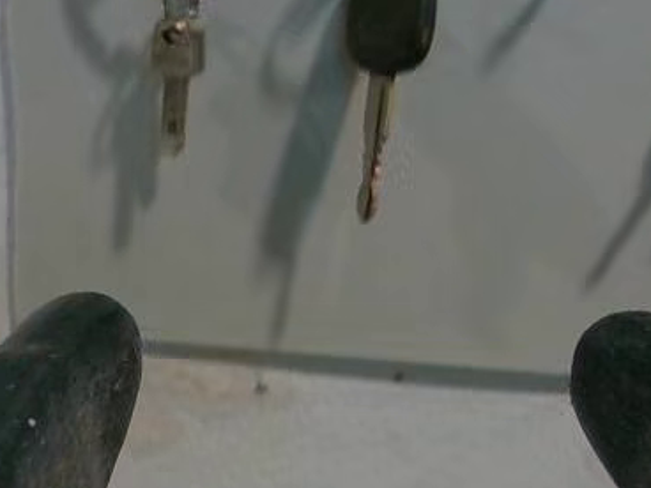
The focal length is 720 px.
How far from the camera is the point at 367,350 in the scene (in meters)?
0.26

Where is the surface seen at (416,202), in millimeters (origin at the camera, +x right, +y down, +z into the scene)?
(30, -13, 241)

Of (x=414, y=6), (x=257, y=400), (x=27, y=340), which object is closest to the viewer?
(x=27, y=340)

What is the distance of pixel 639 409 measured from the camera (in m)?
0.09

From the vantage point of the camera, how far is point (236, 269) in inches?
9.69

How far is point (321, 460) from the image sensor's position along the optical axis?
28.1 centimetres

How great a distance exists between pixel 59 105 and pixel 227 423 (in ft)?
0.43

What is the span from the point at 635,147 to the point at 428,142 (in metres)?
0.07

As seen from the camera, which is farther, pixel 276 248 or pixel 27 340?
pixel 276 248

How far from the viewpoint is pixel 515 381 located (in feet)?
0.89

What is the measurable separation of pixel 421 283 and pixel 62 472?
0.19 meters

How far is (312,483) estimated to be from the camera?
0.28 meters

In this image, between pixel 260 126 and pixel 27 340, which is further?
pixel 260 126

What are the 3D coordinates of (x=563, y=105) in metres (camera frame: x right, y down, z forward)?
(0.076, -0.044, 0.232)

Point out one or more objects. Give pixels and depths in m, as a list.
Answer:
- keys (390, 27): 0.208 m

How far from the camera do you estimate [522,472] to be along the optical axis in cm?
29.0

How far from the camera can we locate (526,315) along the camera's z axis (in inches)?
10.25

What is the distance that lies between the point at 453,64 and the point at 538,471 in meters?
0.17
